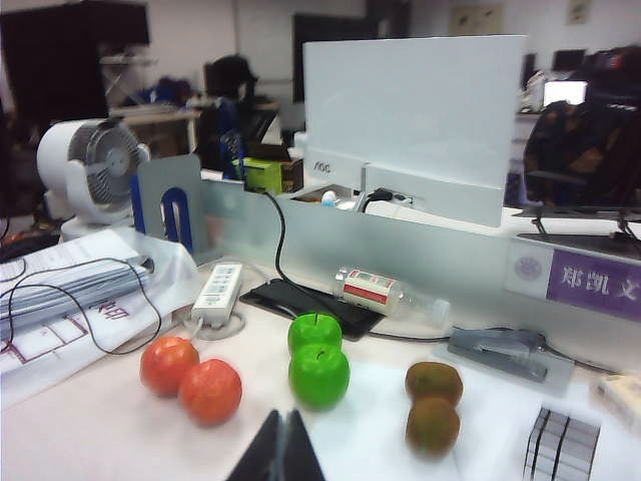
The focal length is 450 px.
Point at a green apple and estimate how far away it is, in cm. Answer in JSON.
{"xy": [318, 366], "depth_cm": 55.7}
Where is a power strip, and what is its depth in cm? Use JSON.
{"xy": [214, 303], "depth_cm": 76.5}
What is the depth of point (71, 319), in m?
0.749
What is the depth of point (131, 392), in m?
0.623
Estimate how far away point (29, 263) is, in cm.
84.1
